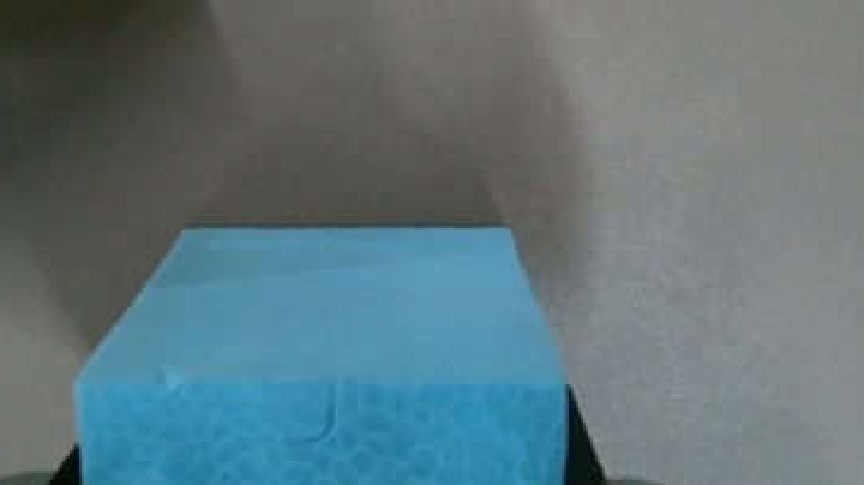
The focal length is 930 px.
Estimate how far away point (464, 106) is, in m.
0.167
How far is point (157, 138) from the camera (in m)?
0.167
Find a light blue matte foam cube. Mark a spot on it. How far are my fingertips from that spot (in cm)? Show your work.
Where the fingertips would meet: at (345, 458), depth ≈ 16.4 cm
Light blue matte foam cube: at (325, 409), depth ≈ 10.9 cm
Forward = object depth − fingertip depth = 10.9 − 16.4 = -5.5 cm
Right of the fingertips ≈ 0.1 cm
Down from the fingertips ≈ -2.7 cm
Straight-line distance = √(forward² + right² + down²) = √((-5.5)² + 0.1² + (-2.7)²) = 6.1 cm
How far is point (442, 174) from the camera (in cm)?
16.9
